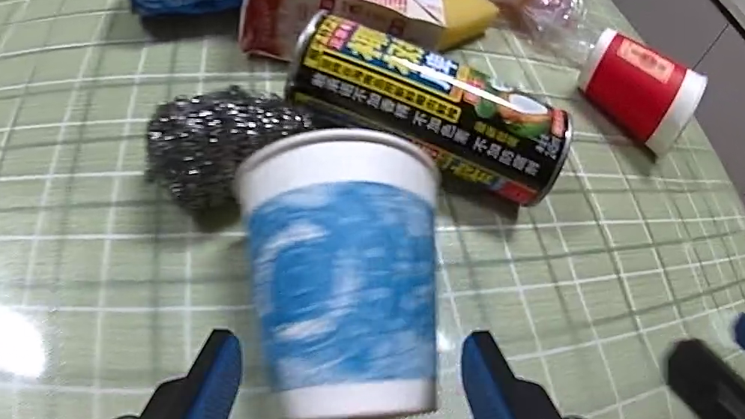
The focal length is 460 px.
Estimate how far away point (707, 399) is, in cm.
9.7
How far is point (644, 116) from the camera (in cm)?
25.4
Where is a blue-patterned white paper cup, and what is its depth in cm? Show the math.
Position in the image: (341, 204)
Endpoints: (333, 129), (353, 417)
Size in the image = √((353 − 333)² + (417 − 129)²) = 289 px
Physical size ≈ 8.9 cm
Depth = focal length × physical size ÷ size in the image = 460 × 8.9 ÷ 289 = 14.2 cm
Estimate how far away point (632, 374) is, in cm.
19.0
